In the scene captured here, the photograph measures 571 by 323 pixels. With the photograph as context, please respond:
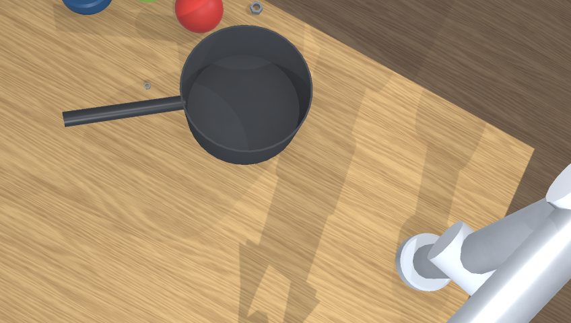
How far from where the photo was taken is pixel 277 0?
204.1 cm

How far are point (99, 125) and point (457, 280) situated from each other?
1.982 feet

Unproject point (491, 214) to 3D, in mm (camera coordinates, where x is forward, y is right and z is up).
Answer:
(1031, 352, -90)

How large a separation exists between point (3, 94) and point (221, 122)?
1.160ft

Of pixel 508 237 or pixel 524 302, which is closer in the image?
pixel 524 302

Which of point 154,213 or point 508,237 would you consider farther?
point 154,213

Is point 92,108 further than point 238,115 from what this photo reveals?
No

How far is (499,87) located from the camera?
2069 mm

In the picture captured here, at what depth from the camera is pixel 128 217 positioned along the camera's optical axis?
0.96 metres

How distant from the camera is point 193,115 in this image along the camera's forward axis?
3.292 ft

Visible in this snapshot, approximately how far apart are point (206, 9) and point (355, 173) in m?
0.36

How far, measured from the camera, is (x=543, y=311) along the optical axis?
1.93m

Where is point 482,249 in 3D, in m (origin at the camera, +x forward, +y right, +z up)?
(0.743, 0.242, -0.108)

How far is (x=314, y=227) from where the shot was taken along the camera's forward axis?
3.259ft

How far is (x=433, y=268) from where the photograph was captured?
876 millimetres

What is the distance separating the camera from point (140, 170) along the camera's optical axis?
0.98 m

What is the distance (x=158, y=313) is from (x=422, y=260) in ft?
1.36
